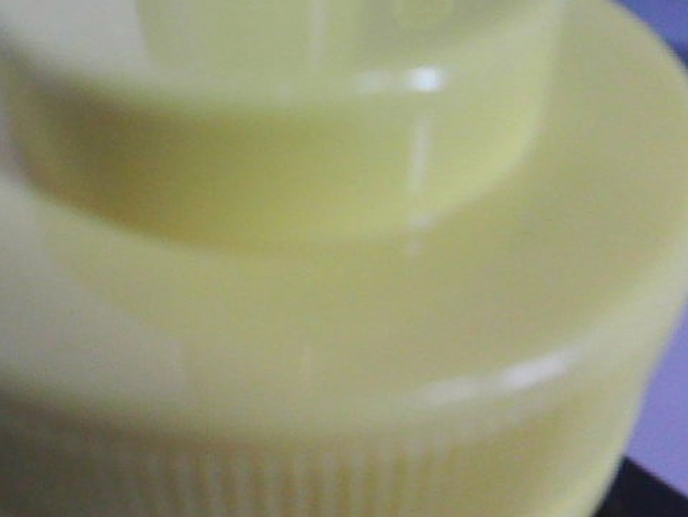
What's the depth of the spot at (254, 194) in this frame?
0.097m.
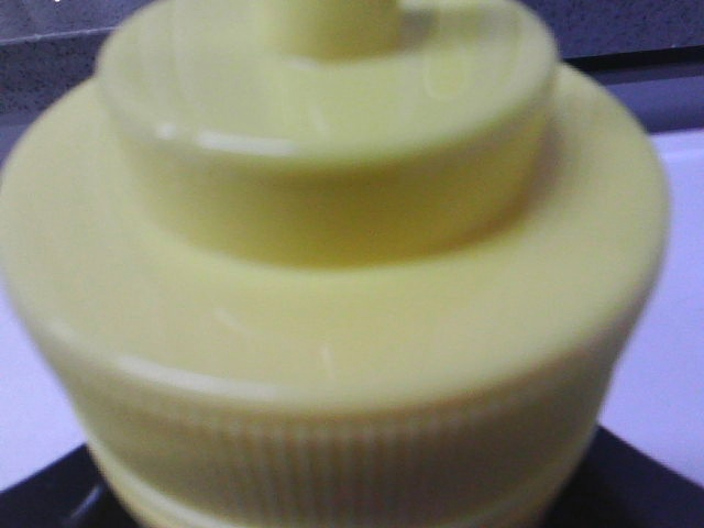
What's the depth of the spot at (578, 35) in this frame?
0.266m.
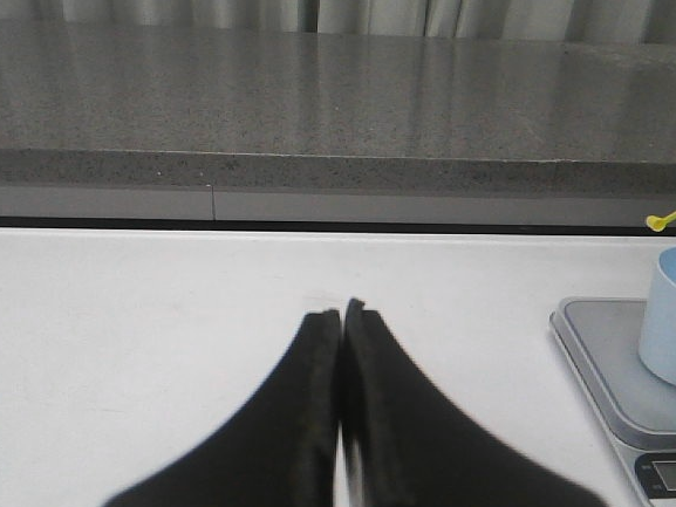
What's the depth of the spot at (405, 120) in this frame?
0.710m.
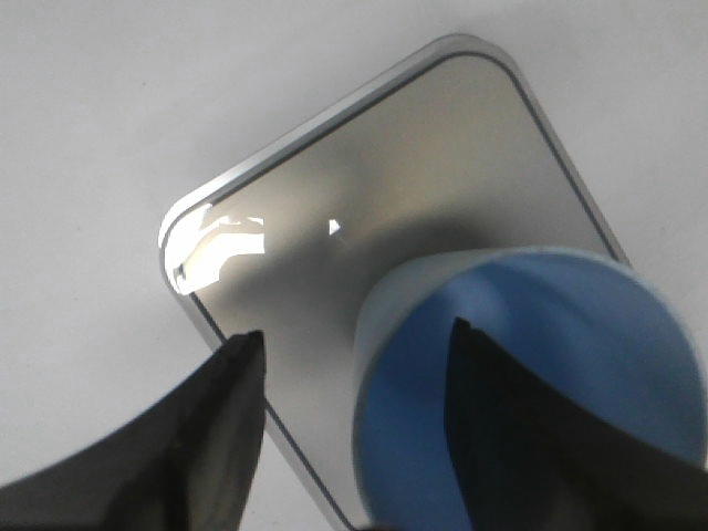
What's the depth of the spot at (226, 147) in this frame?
0.207m.
